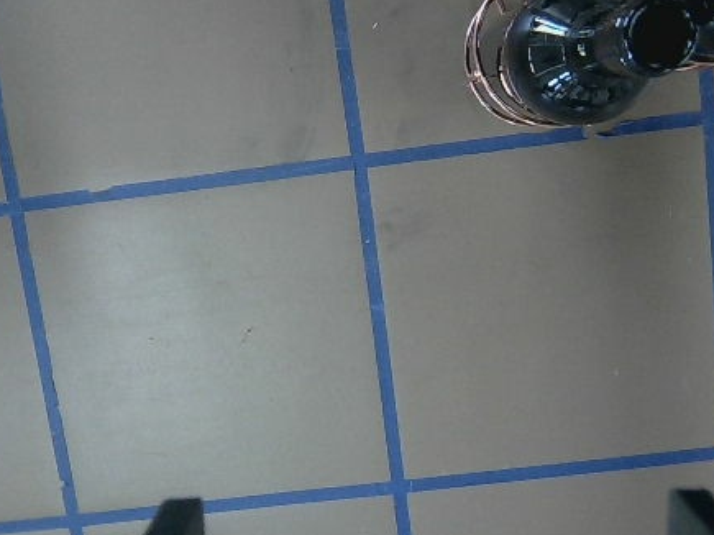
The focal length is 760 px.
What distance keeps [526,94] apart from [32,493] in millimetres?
468

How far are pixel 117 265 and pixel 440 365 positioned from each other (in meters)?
0.240

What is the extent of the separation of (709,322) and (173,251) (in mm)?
378

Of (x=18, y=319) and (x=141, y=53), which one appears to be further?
(x=18, y=319)

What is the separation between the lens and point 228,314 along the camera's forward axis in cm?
54.4

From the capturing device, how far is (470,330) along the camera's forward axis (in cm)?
53.5

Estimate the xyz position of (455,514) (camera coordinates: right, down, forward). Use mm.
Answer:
(72, 180, 563)

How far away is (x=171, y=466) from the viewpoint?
0.570 m

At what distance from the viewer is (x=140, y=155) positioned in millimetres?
525

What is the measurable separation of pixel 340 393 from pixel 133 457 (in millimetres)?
161

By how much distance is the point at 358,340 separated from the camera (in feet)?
1.777

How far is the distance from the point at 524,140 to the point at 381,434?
0.232 metres

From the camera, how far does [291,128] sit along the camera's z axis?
515 millimetres

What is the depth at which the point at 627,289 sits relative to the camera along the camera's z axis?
1.712ft

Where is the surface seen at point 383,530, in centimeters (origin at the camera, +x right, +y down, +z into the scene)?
(2.0, 19.4, 56.9)

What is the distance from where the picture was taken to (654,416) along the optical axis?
538 millimetres

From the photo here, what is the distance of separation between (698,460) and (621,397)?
0.241 feet

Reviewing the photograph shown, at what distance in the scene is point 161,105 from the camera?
51.8 cm

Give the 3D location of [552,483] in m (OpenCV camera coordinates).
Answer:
(0.141, 0.156, 0.554)

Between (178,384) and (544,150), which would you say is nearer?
(544,150)
